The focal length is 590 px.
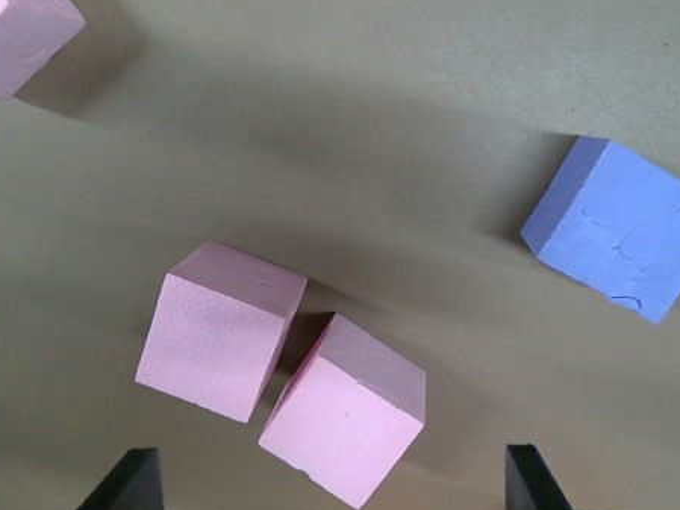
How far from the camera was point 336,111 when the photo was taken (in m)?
0.306

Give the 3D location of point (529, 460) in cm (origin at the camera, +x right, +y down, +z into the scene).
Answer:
(4.4, 4.8, 13.5)

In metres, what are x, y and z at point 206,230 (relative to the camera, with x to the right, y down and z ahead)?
(-0.074, -0.014, 0.333)

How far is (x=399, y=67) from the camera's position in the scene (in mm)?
295

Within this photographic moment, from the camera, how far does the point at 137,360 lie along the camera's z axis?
1.185ft

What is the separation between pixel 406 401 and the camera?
287mm

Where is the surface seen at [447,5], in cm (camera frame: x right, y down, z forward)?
(5.3, -12.4, 28.4)

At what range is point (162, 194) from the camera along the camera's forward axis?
0.332 meters

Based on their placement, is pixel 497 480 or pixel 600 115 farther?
pixel 497 480

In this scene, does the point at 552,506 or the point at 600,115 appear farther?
the point at 600,115

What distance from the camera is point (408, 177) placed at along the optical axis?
30.8cm

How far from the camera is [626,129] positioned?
28.5 cm

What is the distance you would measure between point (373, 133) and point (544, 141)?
3.47 inches

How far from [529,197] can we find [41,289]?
28.8 cm

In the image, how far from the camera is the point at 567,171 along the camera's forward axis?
0.277 metres

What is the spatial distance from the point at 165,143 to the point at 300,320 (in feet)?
0.404

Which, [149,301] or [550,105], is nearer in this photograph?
[550,105]

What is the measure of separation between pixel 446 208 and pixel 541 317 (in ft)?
0.262

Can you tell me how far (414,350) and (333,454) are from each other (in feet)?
0.249

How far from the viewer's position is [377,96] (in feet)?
0.986

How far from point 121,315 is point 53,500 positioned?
0.474 feet

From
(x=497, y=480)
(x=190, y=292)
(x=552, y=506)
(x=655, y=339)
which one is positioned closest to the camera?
(x=552, y=506)

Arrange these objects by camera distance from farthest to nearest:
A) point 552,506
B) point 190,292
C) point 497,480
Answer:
point 497,480
point 190,292
point 552,506
